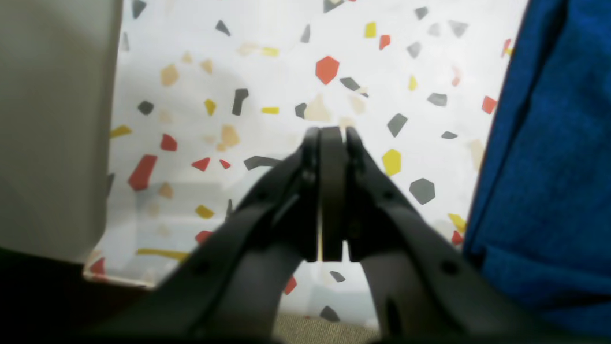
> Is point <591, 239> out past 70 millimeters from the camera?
yes
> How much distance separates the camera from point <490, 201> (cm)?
It's 16.7 centimeters away.
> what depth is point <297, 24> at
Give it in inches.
Roughly 6.5 inches.
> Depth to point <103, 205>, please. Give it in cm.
19.3 centimeters or so.
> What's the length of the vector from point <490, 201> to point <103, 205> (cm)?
approx 22.2 centimeters
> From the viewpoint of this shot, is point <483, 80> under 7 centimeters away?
no
